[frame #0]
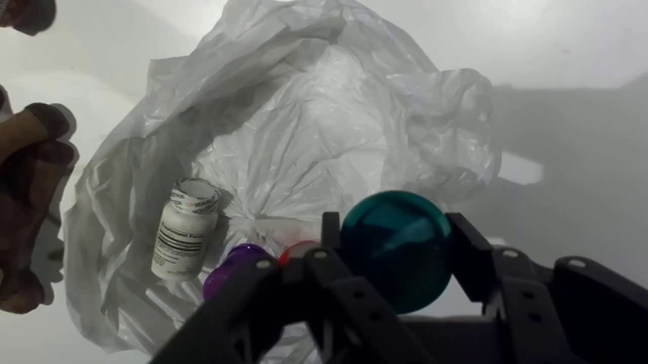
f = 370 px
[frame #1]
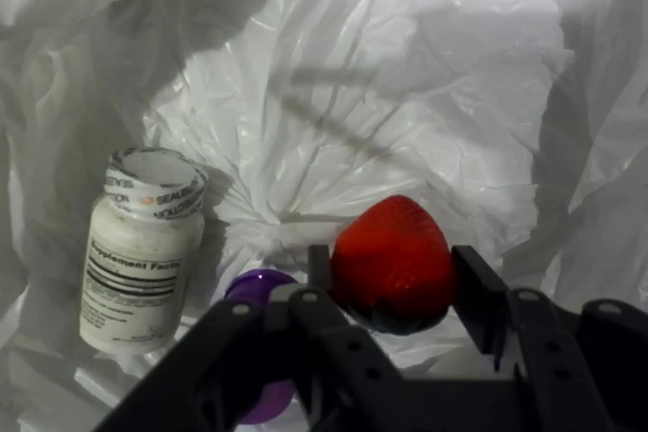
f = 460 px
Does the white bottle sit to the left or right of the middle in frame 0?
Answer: left
